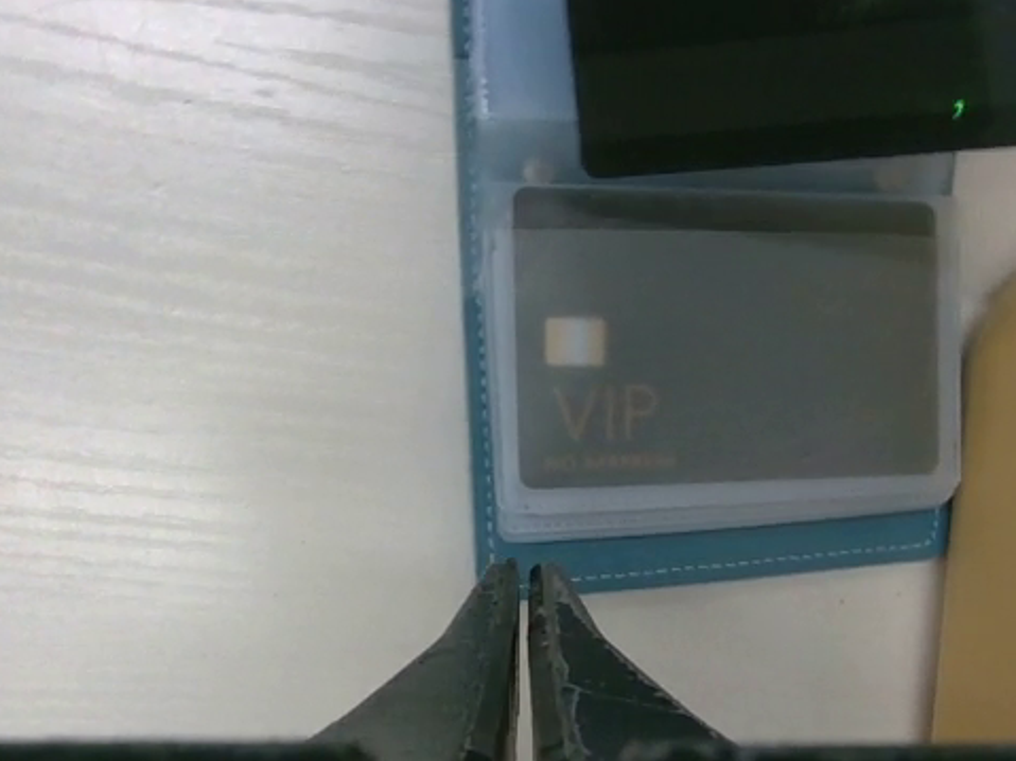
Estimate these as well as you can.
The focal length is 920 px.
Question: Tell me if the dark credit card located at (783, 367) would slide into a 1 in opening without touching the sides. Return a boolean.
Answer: False

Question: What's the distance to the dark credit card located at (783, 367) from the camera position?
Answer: Around 17.2 cm.

